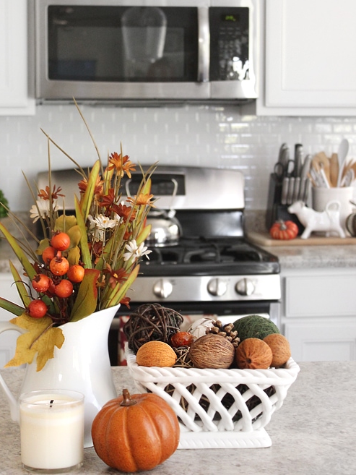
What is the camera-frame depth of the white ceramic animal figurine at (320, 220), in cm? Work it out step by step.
Edge pixels: (288, 210), (339, 210)
Real span parallel to the image plane ≈ 21.0 cm
Span in pixels = 339 - 288 = 51 px
Focal length ≈ 700 px
Depth = focal length * real span / span in pixels = 700 * 21.0 / 51 = 288.2 cm
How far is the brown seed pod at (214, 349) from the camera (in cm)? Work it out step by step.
Edge pixels: (188, 352), (234, 352)
Real span parallel to the image plane ≈ 6.0 cm
Span in pixels = 234 - 188 = 46 px
Depth = focal length * real span / span in pixels = 700 * 6.0 / 46 = 91.3 cm
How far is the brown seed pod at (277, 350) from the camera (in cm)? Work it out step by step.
Edge pixels: (272, 334), (281, 366)
Real span parallel to the image plane ≈ 4.6 cm
Span in pixels = sqrt((281 - 272)^2 + (366 - 334)^2) = 33 px
Depth = focal length * real span / span in pixels = 700 * 4.6 / 33 = 97.6 cm
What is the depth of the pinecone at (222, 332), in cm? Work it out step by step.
Edge pixels: (207, 326), (239, 342)
Real span parallel to the image plane ≈ 5.0 cm
Span in pixels = sqrt((239 - 207)^2 + (342 - 326)^2) = 36 px
Depth = focal length * real span / span in pixels = 700 * 5.0 / 36 = 97.2 cm
